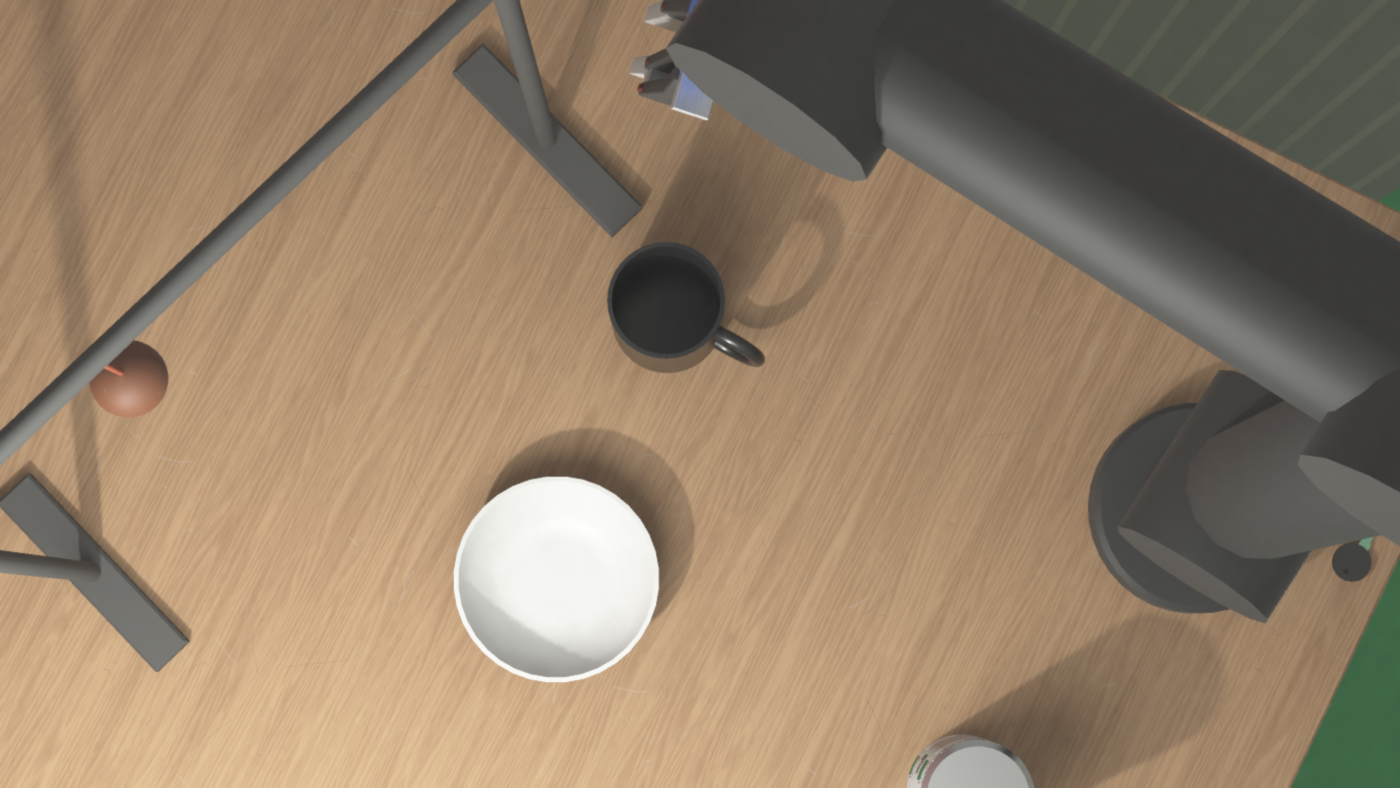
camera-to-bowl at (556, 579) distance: 5.8 ft
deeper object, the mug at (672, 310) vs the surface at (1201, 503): The mug at (672, 310)
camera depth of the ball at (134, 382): 4.6 ft
